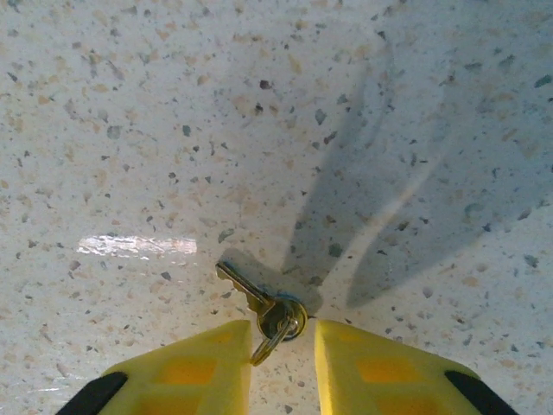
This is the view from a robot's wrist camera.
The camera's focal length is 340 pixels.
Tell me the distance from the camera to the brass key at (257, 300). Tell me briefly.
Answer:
About 9.3 cm from the camera.
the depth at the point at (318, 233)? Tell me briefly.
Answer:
About 8.7 cm from the camera.
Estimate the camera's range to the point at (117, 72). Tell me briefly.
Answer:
Its depth is about 7.6 cm.
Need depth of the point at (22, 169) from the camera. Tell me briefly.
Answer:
Approximately 8.5 cm.
